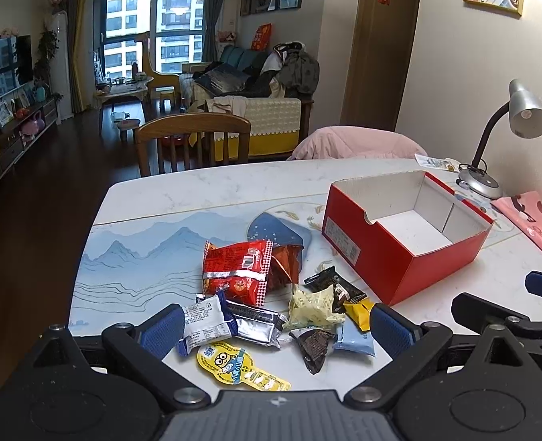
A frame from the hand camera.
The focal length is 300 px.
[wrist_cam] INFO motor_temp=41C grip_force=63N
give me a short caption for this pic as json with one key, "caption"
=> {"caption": "colourful wrapped packets scattered on a white table next to a red box"}
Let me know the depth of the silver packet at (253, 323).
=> About 0.37 m.
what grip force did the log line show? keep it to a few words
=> 63 N
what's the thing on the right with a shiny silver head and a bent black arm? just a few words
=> a desk lamp
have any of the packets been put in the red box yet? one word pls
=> no
